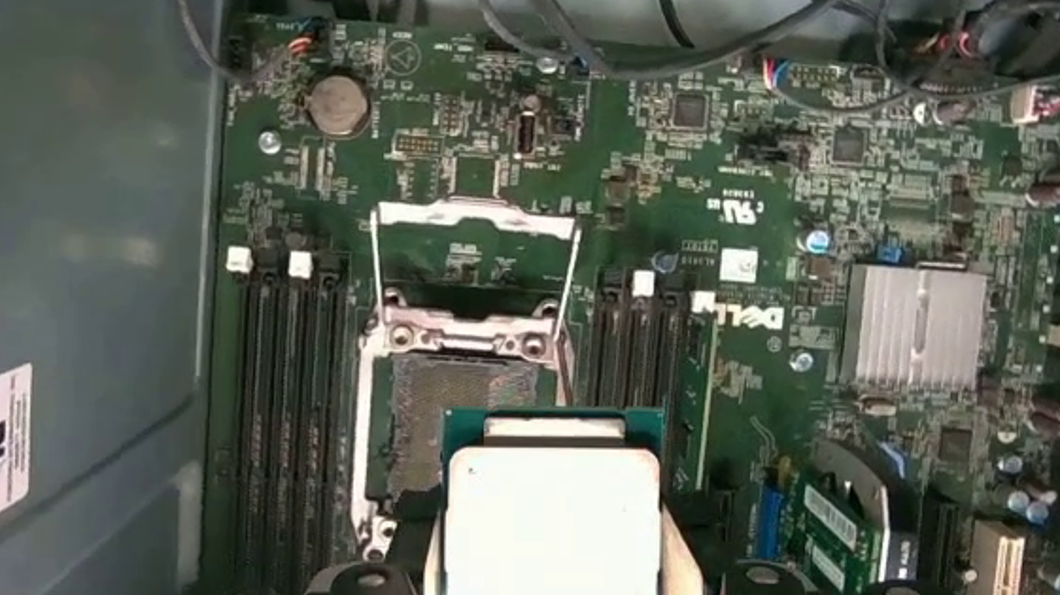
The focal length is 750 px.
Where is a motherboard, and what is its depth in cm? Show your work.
Location: (819, 286)
Opposite edges: (215, 303), (1047, 352)
Size in the image = √((1047 − 215)² + (352 − 303)²) = 833 px
Real size ≈ 30.5 cm
Depth = focal length × real size / size in the image = 750 × 30.5 / 833 = 27.5 cm
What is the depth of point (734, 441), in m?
0.27
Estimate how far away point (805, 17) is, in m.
0.25
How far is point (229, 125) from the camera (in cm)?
26.3
